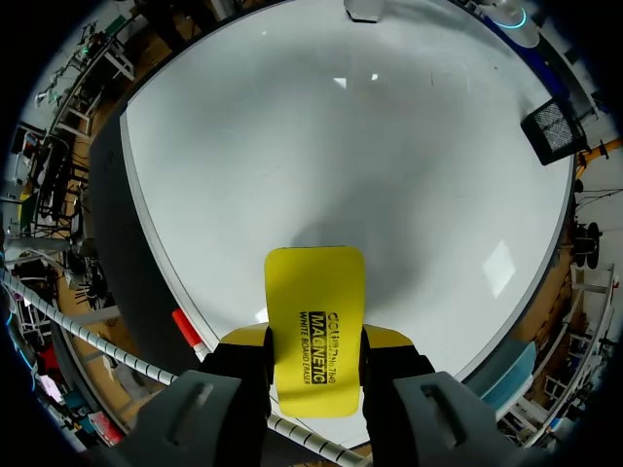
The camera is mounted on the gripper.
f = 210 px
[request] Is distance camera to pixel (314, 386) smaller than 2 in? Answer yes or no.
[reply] No
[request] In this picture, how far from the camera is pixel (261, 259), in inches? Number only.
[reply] 5.9
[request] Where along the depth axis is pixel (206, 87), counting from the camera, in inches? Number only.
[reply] 6.4
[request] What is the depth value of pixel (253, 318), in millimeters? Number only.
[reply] 147
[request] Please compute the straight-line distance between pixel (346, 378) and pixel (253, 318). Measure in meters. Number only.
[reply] 0.088
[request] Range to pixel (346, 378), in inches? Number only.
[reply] 3.4
